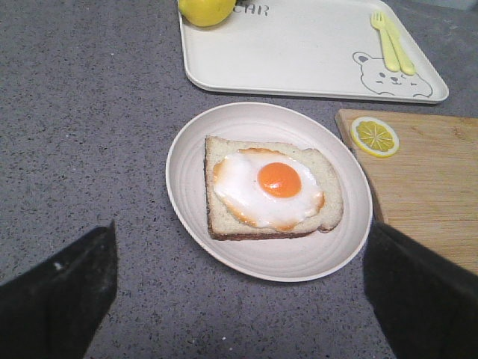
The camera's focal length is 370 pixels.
[request] Real dimensions only: which is smaller, the round plate at pixel [187, 149] or the sandwich?
[reply] sandwich
[request] Considering only the vertical axis of the image, is the round plate at pixel [187, 149] down or up from the tray at pixel [299, 52]?
[reply] down
[request] In this wrist-camera shot, is the sandwich to the right or the left of the round plate at pixel [187, 149]?
[reply] right
[request] Toward the tray at pixel [299, 52]: must the round plate at pixel [187, 149] shift left or right in the frame?
[reply] right
